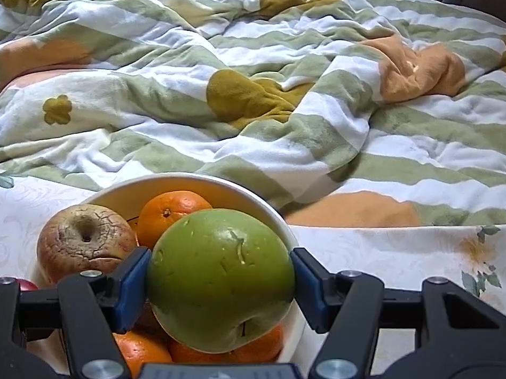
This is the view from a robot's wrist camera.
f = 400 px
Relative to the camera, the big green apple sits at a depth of 0.111 metres.
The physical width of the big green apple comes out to 0.046 metres.
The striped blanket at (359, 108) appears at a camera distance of 0.625 metres.
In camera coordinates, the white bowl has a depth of 0.308 metres.
